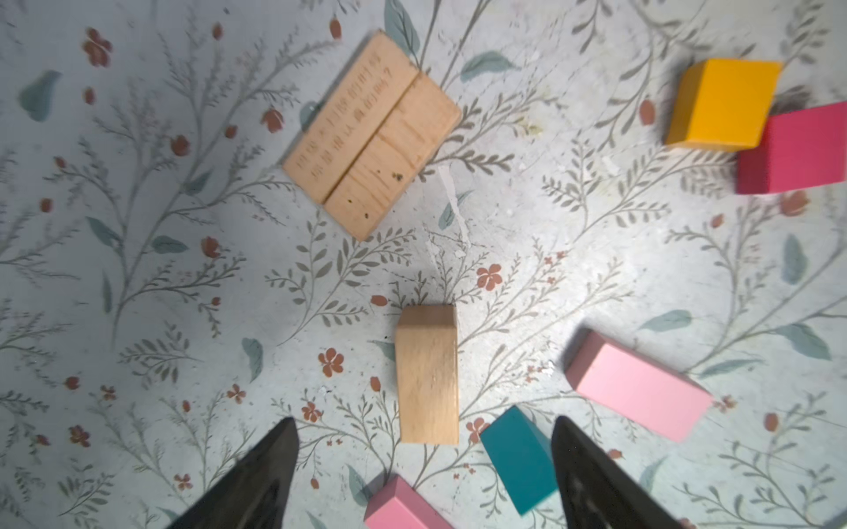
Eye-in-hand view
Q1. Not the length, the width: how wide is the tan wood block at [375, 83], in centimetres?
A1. 2.5 cm wide.

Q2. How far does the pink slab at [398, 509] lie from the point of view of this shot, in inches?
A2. Estimated at 7.0 in.

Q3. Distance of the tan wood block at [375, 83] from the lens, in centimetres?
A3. About 13.4 cm from the camera.

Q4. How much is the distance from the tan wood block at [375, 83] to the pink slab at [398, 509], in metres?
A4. Roughly 0.218 m.

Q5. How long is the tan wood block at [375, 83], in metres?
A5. 0.074 m, roughly.

